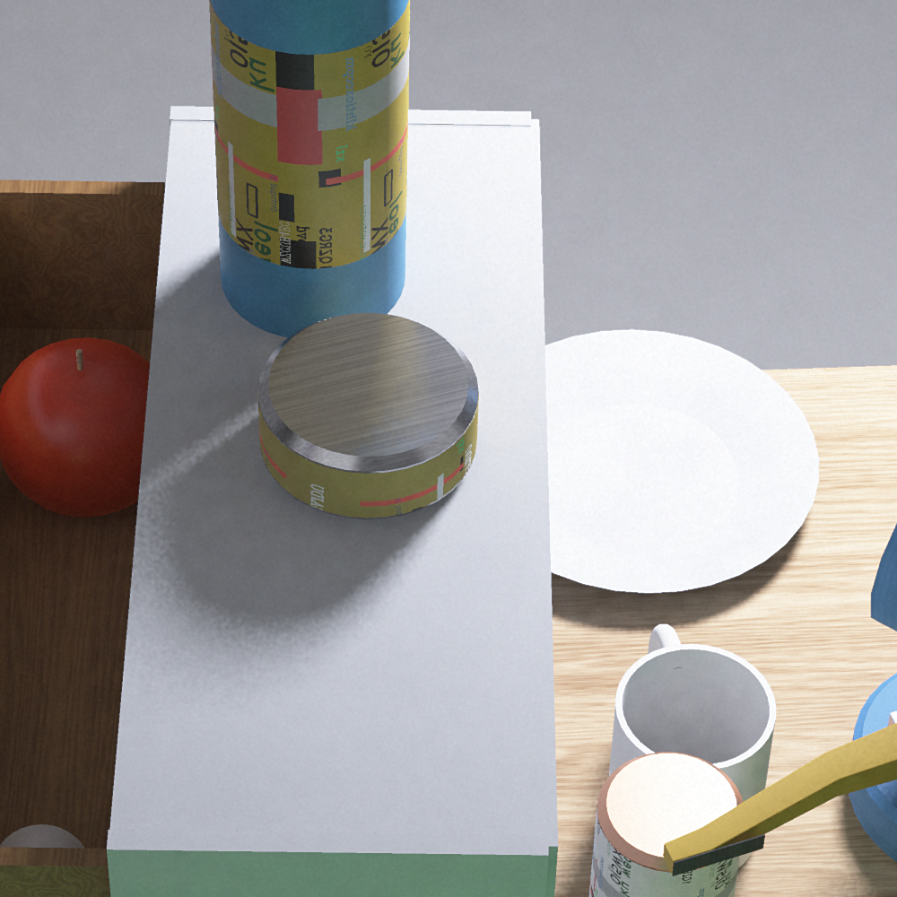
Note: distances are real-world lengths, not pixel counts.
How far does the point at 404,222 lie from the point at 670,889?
0.34 metres

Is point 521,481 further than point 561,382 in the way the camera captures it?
No

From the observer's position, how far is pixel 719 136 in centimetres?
292.7

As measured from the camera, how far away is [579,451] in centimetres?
180.3

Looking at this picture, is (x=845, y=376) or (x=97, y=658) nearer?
(x=97, y=658)

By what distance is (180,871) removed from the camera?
46.91 inches

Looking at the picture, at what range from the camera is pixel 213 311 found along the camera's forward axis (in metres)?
1.37

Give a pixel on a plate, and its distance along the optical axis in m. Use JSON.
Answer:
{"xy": [669, 462], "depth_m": 1.799}

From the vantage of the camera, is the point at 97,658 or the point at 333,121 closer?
the point at 333,121

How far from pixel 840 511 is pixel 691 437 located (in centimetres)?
9.1

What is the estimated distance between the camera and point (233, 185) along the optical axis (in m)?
1.31

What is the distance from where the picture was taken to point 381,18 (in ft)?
4.10

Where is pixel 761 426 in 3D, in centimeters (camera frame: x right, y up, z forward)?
(16.8, 1.2, 180.7)

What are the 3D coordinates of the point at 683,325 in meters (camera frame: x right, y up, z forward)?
(0.193, 0.101, 2.768)

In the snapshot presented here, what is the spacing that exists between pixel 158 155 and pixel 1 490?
1471 mm

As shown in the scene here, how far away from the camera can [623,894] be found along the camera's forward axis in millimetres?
1501

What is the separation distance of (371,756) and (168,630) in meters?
0.10

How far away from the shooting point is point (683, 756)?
1514mm
